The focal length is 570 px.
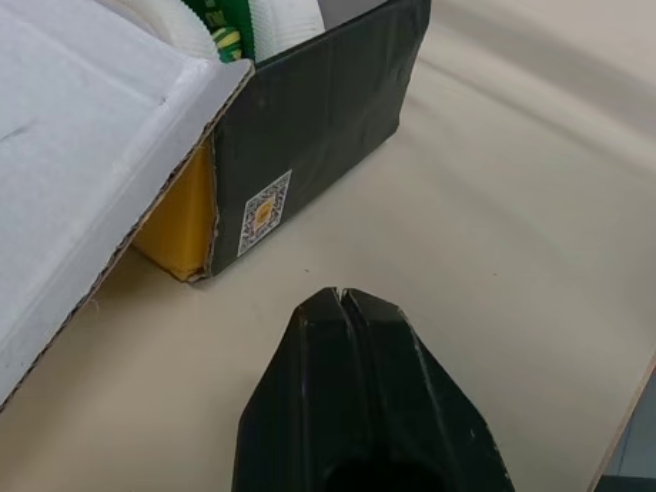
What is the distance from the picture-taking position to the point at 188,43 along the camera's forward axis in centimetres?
12.3

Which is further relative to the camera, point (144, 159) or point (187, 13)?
point (187, 13)

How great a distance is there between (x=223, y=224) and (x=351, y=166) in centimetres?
8.5

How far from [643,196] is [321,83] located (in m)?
0.189

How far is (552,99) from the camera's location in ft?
1.081

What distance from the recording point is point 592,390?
186mm

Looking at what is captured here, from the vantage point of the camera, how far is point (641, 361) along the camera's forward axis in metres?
0.199

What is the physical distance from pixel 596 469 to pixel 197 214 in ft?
0.448

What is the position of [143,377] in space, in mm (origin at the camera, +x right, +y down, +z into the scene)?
(-51, 36, 150)

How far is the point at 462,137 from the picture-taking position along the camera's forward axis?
27.7cm

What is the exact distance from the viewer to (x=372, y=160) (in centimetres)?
24.8

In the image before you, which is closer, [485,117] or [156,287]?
[156,287]

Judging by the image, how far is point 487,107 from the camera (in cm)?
30.5

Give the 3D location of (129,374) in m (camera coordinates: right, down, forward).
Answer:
(-0.054, 0.035, 0.149)

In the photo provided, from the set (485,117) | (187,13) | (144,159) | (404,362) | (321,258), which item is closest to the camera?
(404,362)

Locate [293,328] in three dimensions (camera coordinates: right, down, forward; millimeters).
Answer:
(-5, 12, 80)

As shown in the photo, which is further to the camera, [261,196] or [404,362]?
[261,196]

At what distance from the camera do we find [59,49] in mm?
116

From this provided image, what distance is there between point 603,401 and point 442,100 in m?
0.173

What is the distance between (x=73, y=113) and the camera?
10.7 cm

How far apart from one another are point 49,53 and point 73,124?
2.1 centimetres

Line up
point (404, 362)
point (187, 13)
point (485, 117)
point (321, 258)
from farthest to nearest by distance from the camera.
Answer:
point (485, 117) → point (321, 258) → point (187, 13) → point (404, 362)

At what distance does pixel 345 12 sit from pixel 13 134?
10.8 centimetres
